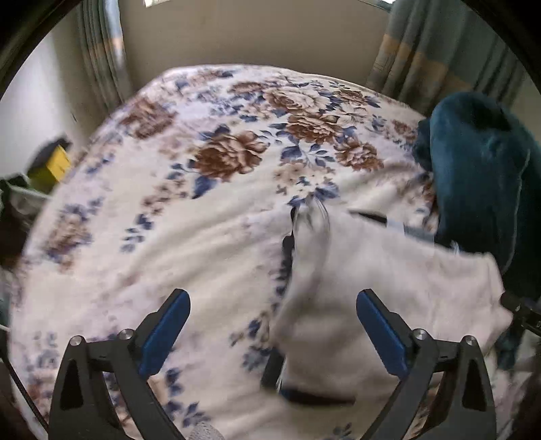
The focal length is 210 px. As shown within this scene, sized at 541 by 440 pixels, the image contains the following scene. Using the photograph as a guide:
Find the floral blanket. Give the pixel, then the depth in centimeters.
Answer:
[203, 162], 41.1 centimeters

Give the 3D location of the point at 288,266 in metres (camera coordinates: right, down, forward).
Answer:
(0.026, 0.056, 0.319)

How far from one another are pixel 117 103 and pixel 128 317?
1404 mm

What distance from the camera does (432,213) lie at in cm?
40.1

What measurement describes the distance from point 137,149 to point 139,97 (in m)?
0.390

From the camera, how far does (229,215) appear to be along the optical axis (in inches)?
13.96

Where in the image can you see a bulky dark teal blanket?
(483, 169)

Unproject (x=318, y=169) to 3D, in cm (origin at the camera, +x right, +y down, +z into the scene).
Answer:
(10.3, -13.4, 43.7)

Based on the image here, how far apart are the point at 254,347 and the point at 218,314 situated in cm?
6.9

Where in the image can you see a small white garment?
(389, 287)

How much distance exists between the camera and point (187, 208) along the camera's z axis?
35.3 centimetres

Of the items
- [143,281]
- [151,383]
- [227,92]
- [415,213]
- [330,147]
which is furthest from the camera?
[227,92]

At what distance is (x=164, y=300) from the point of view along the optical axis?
0.895 feet

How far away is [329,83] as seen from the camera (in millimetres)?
666

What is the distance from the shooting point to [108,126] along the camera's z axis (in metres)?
0.477

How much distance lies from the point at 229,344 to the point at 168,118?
1.961 feet

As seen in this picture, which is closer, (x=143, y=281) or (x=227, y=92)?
(x=143, y=281)

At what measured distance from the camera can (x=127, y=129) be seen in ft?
1.520

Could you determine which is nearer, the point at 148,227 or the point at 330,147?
the point at 148,227

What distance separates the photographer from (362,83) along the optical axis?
2.814 feet
